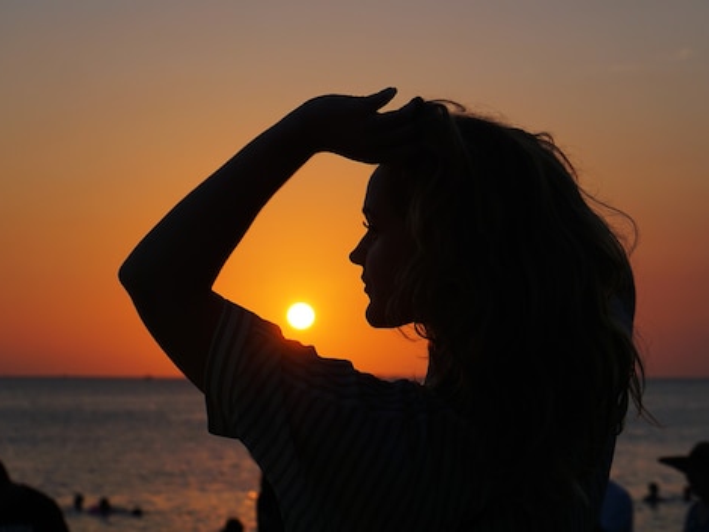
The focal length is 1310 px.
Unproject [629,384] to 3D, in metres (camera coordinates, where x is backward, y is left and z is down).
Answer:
(-1.86, -0.39, 0.17)

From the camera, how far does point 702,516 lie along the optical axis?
27.1 ft

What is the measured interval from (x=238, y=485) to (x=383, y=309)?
197ft

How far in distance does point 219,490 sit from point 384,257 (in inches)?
2284

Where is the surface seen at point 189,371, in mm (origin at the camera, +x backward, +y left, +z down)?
(-1675, 211, 135)

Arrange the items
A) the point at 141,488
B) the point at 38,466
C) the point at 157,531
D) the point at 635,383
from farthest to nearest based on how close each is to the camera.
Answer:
the point at 38,466
the point at 141,488
the point at 157,531
the point at 635,383

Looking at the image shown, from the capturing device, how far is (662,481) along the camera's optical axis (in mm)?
63131

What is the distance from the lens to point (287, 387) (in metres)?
1.64

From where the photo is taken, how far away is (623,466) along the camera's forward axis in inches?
2899

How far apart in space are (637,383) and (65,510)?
5142 centimetres

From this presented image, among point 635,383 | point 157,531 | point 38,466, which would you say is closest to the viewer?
point 635,383

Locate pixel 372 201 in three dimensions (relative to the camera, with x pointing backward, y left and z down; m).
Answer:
(-1.80, -0.02, -0.09)

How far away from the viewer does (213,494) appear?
2236 inches

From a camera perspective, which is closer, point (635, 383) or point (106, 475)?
point (635, 383)

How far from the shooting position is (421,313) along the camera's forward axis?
1.74 m

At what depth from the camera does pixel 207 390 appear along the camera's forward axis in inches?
65.2

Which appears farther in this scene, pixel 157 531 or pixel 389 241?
pixel 157 531

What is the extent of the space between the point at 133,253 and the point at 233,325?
15 centimetres

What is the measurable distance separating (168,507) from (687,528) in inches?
1773

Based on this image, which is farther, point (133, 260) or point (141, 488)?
point (141, 488)

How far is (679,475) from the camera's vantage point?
219ft

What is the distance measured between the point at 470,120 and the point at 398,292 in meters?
0.26

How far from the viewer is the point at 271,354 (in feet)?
5.39
